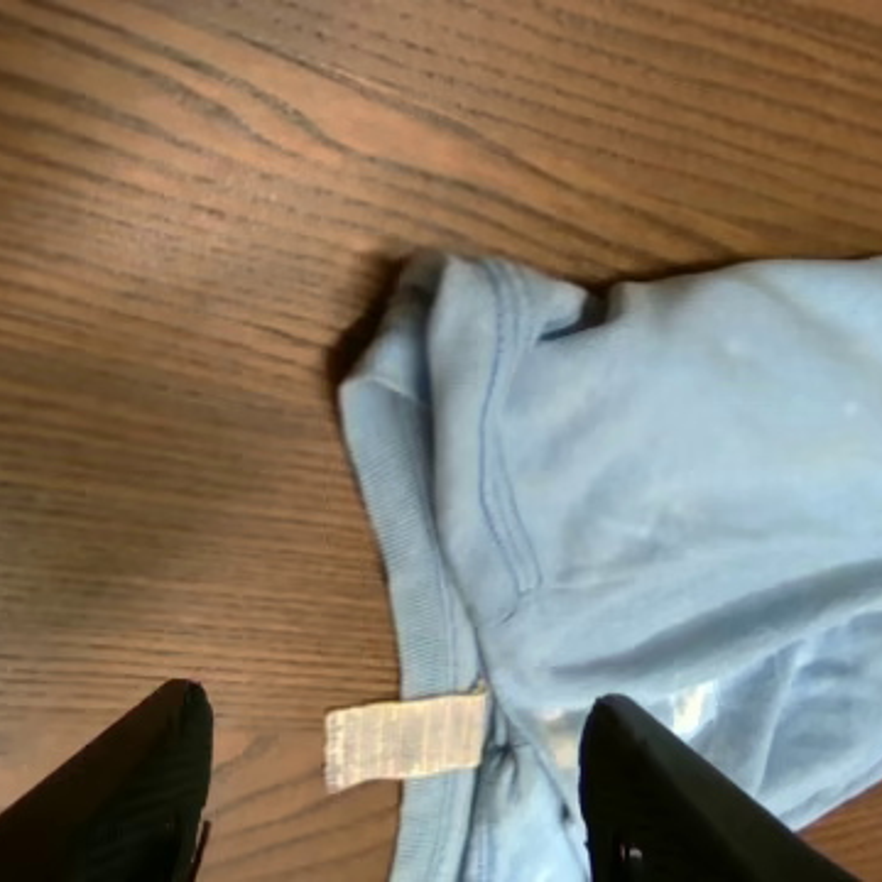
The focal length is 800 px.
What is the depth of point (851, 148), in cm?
23.1
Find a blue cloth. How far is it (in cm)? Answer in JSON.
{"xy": [772, 491], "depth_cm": 25.0}
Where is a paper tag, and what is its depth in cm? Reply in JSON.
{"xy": [395, 738], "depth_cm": 23.1}
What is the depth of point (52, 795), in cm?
6.5
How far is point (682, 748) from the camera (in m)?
0.077
